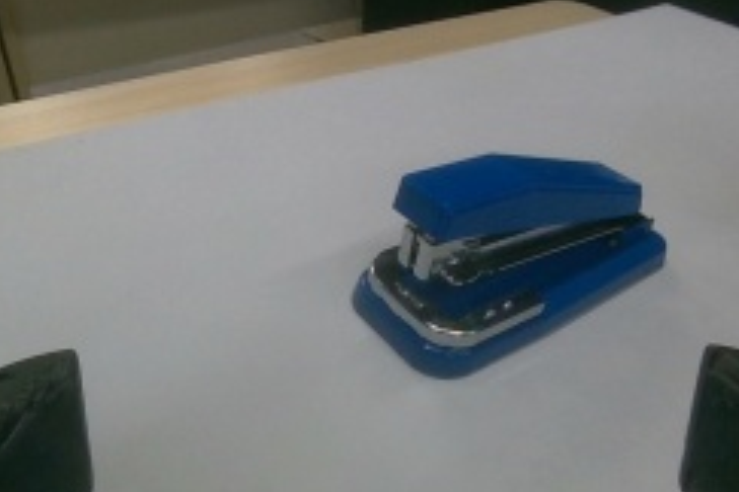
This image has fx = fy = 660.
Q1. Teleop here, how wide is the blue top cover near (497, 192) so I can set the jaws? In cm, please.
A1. About 2.6 cm.

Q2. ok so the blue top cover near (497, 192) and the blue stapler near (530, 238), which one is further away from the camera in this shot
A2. The blue stapler.

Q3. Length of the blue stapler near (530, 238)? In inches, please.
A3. About 4.4 in.

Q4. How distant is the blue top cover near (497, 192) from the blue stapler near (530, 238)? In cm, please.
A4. About 4.1 cm.

